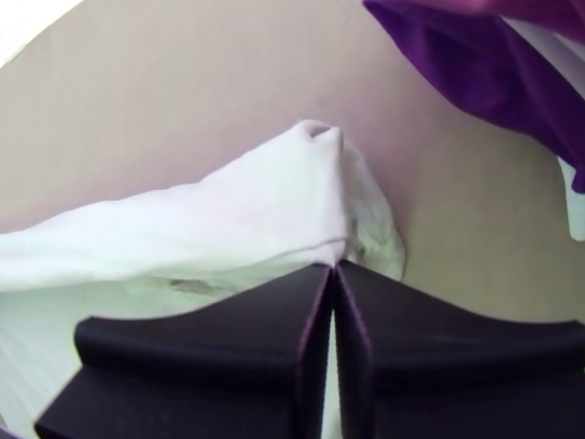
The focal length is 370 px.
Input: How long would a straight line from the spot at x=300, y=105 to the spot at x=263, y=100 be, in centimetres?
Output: 2.2
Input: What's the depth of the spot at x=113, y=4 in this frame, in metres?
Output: 0.220
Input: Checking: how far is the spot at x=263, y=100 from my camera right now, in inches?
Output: 7.9
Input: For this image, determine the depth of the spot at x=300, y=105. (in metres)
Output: 0.194
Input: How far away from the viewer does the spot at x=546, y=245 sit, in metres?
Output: 0.169
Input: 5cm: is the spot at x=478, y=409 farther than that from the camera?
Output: No.
